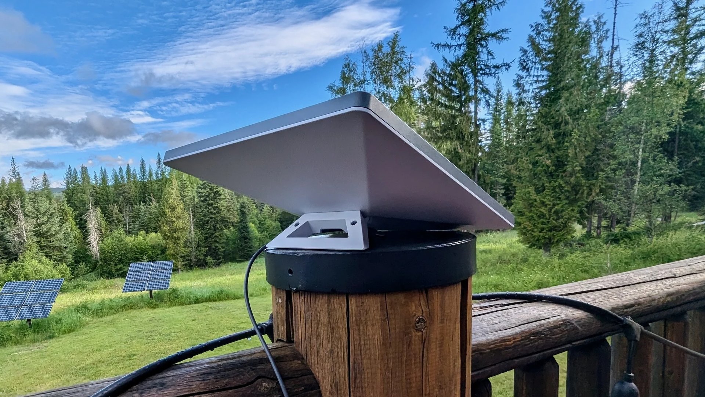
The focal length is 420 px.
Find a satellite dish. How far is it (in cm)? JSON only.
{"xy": [342, 168], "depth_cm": 41.6}
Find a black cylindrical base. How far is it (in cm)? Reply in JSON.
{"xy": [376, 264], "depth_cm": 43.0}
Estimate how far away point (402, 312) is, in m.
0.444
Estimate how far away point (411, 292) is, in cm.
44.5
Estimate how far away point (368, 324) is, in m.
0.441
